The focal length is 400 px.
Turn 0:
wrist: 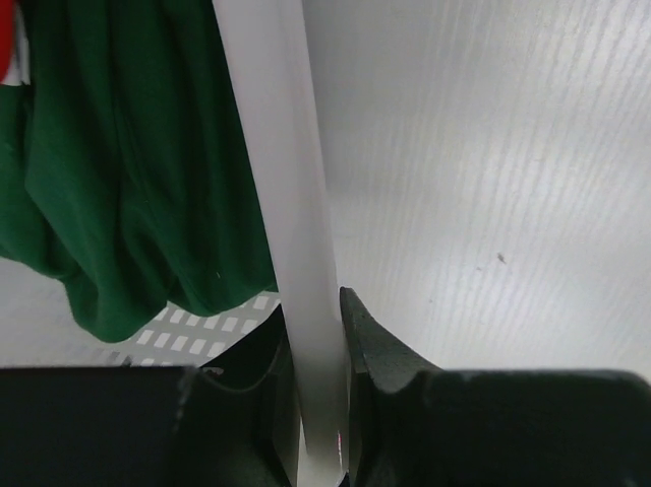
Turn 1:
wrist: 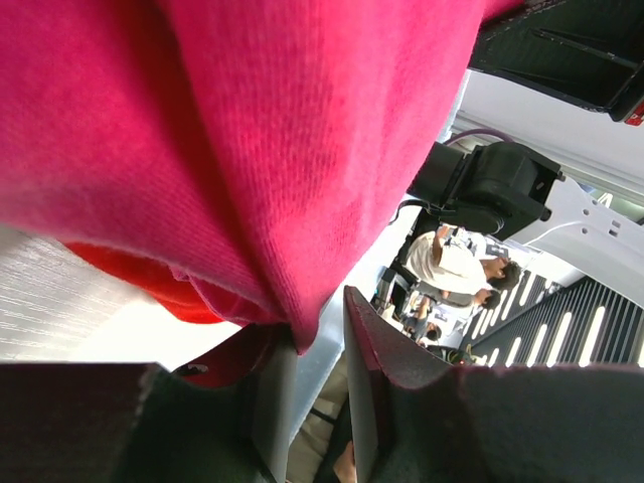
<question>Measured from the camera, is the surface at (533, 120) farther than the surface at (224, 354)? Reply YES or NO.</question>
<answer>YES</answer>
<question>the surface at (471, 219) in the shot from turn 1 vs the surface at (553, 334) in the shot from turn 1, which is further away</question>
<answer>surface at (553, 334) in the shot from turn 1</answer>
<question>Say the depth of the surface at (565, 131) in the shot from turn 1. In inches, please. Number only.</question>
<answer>25.7</answer>
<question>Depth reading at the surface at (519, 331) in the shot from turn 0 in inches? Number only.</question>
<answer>9.1</answer>
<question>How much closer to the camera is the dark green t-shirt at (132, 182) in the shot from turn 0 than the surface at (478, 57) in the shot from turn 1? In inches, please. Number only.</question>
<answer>1.8</answer>
